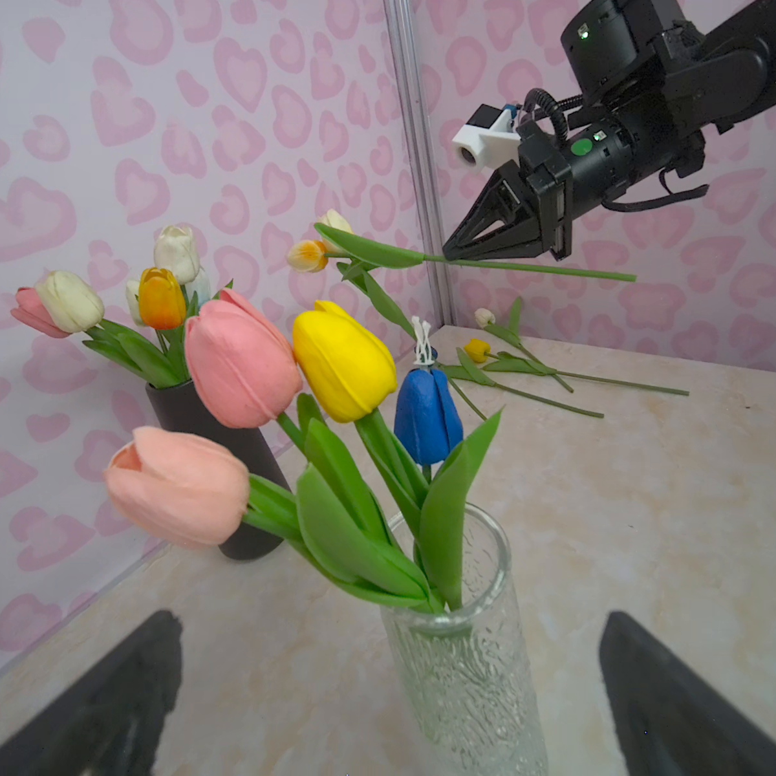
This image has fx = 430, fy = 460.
1. Could the gripper sweep through the whole left half of the photo and hit the black vase?
yes
2. To spot the orange tulip at (x=162, y=305) near the end of an edge-to-edge sweep of the photo, should the sweep begin at the right or left edge?
right
3. Reading the image from left to right, which do you come to first, the green leaf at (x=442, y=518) or the orange tulip at (x=162, y=305)?
the orange tulip
4. Which sits closer to the frame's right border: the blue tulip at (x=421, y=392) or the black vase?
the blue tulip
5. Suppose the blue tulip at (x=421, y=392) were placed in the orange tulip at (x=162, y=305)'s spot. Would it appear smaller in the camera image than it does now?
yes
6. Suppose you skip the orange tulip at (x=162, y=305) except when it is nearer the camera than the blue tulip at (x=421, y=392). Do you skip the orange tulip at (x=162, y=305)?
yes
